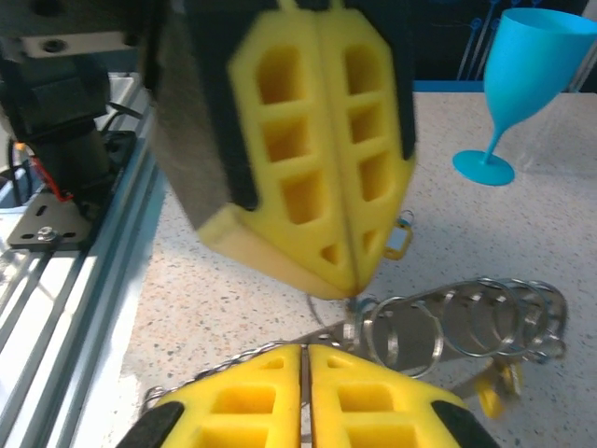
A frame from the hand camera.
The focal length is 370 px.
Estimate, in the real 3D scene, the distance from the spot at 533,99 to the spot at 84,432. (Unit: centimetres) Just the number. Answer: 46.1
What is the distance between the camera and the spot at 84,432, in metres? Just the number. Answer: 0.221
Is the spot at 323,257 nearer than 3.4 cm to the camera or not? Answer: no
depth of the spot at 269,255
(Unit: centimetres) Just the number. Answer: 7.7
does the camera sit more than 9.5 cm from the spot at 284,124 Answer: no
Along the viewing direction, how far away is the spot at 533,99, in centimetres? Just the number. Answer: 35.6
